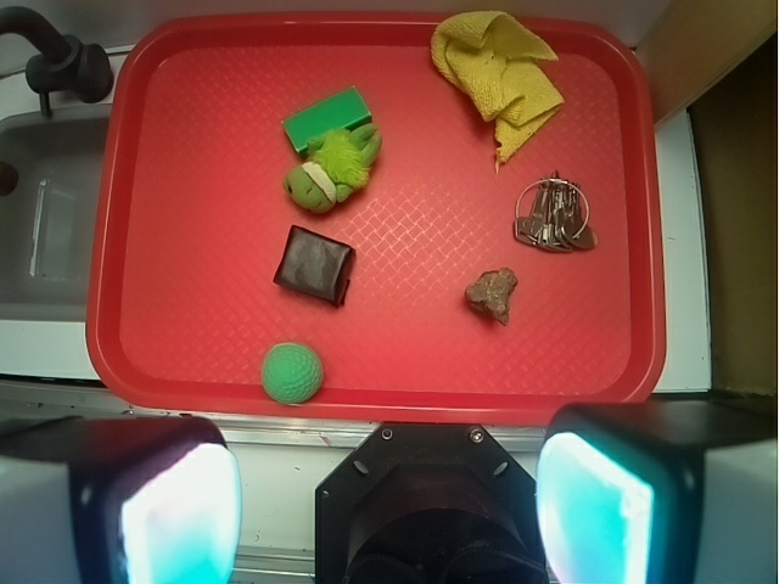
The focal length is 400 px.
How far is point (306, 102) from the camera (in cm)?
30.6
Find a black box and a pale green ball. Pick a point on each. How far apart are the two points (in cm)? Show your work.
Black box: pixel (317, 264), depth ≈ 27.8 cm
Pale green ball: pixel (293, 372), depth ≈ 26.0 cm
Offset across the image ≈ 7.3 cm
Depth offset = 27.8 - 26.0 = 1.8 cm
Straight-line distance = √(offset across the image² + depth offset²) = √(7.3² + 1.8²) = 7.5 cm
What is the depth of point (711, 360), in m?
0.291
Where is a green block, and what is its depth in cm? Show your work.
Pixel: (326, 117)
Edges: (289, 137), (364, 102)
Size in the image = √((364 - 289)² + (137 - 102)²) = 83 px
Physical size ≈ 6.0 cm
Depth = focal length · physical size / size in the image = 400 · 6.0 / 83 = 28.9 cm
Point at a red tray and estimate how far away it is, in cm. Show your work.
Pixel: (195, 146)
Edges: (98, 212), (658, 224)
Size in the image = √((658 - 98)² + (224 - 212)²) = 560 px
Physical size ≈ 41.5 cm
Depth = focal length · physical size / size in the image = 400 · 41.5 / 560 = 29.6 cm
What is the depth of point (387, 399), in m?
0.276
